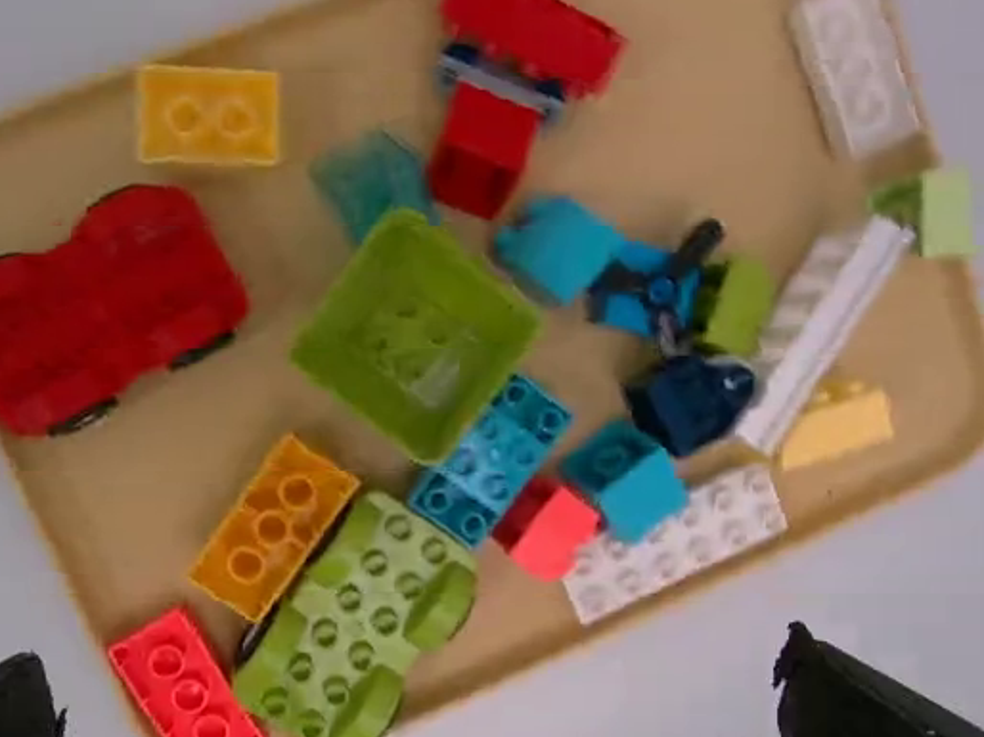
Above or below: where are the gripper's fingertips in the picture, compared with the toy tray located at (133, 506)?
below
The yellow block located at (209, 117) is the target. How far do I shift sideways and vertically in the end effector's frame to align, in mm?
left by 72 mm, up by 52 mm
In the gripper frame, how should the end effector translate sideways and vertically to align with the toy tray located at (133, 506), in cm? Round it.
left by 11 cm, down by 8 cm
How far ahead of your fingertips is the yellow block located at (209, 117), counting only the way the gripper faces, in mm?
207 mm
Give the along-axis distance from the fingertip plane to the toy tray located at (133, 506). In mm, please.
172 mm
